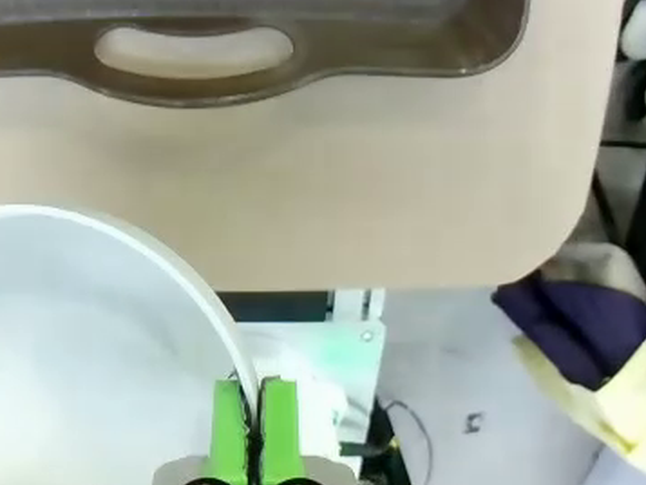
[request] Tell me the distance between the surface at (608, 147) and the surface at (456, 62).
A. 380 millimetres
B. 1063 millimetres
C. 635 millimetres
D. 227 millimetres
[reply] B
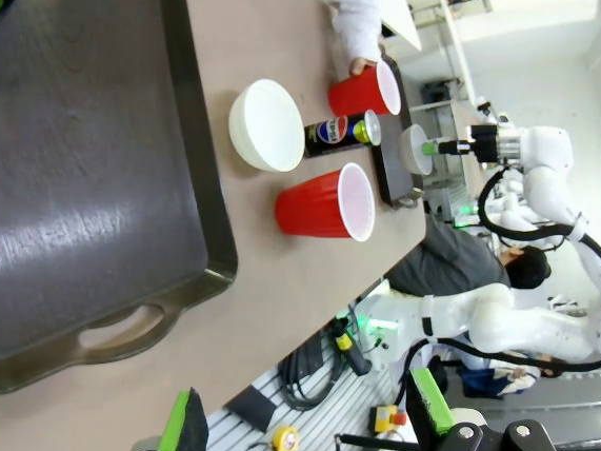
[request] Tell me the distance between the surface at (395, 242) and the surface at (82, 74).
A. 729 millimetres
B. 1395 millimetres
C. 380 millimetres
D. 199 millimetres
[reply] A
